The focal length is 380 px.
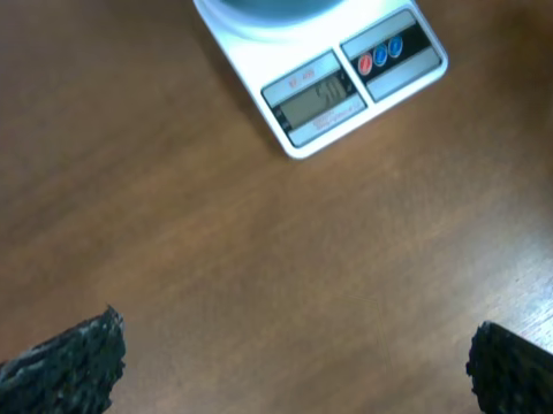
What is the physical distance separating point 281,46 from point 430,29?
0.122 meters

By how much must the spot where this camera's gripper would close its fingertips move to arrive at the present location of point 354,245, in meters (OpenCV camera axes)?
(0.055, -0.004, 0.195)

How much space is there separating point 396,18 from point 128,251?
283 millimetres

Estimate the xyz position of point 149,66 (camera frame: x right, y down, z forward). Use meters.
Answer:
(-0.108, -0.120, 0.326)

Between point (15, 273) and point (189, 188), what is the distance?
0.150 m

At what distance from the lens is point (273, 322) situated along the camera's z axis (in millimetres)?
285

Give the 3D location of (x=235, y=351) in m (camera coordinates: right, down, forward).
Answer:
(-0.030, 0.109, 0.284)

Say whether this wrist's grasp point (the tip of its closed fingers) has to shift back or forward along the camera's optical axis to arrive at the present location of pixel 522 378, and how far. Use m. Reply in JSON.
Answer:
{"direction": "back", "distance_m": 0.021}

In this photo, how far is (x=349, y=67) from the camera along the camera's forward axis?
0.293m

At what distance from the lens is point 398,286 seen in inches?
11.11

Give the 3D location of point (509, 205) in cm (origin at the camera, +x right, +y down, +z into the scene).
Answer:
(18.7, -0.1, 28.6)

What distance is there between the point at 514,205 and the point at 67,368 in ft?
1.032

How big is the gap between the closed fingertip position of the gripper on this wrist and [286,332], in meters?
0.198

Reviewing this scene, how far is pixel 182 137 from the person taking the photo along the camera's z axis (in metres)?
0.314

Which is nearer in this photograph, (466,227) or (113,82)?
(466,227)

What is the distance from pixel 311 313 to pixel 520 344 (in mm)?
215

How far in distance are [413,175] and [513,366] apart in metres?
0.234

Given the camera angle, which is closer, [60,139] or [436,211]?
[436,211]

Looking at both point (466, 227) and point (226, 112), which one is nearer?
point (466, 227)

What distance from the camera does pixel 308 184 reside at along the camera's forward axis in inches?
11.81

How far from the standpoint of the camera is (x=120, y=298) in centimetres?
29.6

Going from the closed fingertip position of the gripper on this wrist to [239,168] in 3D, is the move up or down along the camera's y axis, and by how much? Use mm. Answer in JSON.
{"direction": "up", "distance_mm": 65}

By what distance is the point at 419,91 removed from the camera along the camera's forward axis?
30.6 cm

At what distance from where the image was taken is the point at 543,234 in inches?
11.04

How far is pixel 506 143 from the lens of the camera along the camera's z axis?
11.57 inches
